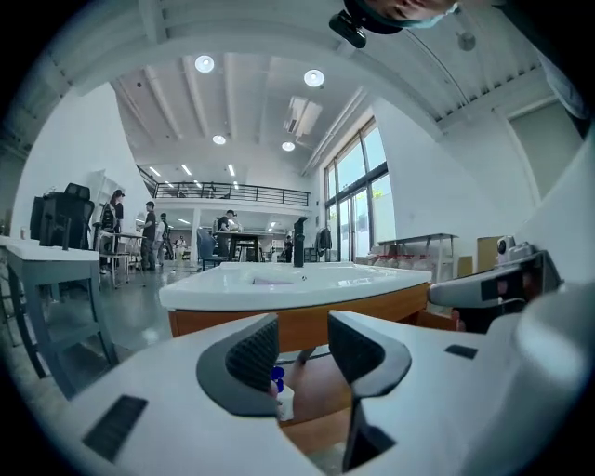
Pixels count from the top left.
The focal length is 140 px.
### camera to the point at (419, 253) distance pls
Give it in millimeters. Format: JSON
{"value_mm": 1875}

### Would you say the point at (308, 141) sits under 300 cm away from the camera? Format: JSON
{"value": false}

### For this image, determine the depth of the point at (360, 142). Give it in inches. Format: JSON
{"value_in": 144.9}

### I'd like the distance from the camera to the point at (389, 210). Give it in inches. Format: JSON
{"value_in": 116.8}

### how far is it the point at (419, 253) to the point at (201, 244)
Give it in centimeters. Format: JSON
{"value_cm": 323.0}

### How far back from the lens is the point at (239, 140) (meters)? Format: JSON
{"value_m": 5.823}

